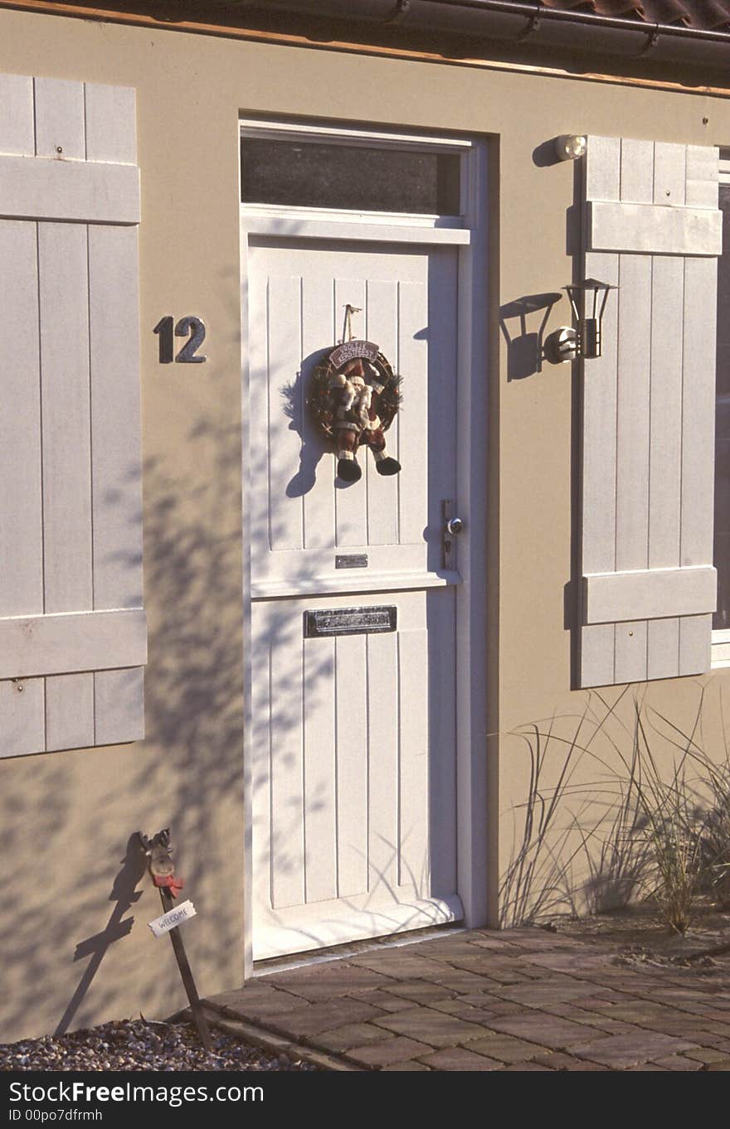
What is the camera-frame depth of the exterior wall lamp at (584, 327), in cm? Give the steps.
Edges: (588, 278), (568, 362)
Real size parallel to the image plane ≈ 33.2 cm
Apparent size = √((588 − 568)² + (362 − 278)²) = 86 px
Focal length ≈ 1520 px
Distance from the camera = focal length × real size ÷ apparent size = 1520 × 33.2 ÷ 86 = 586.8 cm
